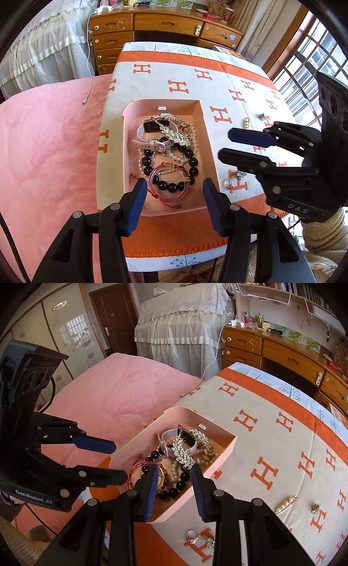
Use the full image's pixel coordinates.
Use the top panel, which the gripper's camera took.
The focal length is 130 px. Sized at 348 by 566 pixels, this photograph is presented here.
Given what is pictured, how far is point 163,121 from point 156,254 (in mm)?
217

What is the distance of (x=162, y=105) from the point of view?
22.9 centimetres

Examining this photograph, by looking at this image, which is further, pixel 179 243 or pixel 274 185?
pixel 179 243

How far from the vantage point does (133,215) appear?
76mm

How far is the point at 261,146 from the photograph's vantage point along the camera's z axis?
135 millimetres

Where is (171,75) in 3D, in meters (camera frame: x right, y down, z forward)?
(-0.005, -0.190, 0.316)

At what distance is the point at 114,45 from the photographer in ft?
2.461

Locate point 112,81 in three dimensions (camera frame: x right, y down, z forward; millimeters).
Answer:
(-149, -163, 276)

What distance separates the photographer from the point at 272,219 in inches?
2.17

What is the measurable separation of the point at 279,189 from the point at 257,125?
28.2 centimetres

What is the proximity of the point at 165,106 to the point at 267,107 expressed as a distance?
13.88 inches

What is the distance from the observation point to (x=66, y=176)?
28.8 cm

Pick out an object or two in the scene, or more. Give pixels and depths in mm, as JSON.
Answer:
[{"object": "orange-and-cream blanket", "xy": [180, 87], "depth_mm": 302}]

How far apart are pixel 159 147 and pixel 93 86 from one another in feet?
1.450

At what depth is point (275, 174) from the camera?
8.5 cm

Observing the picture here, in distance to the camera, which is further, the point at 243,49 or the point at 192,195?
the point at 243,49

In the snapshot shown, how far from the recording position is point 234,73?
391 mm

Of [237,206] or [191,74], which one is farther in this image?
[191,74]
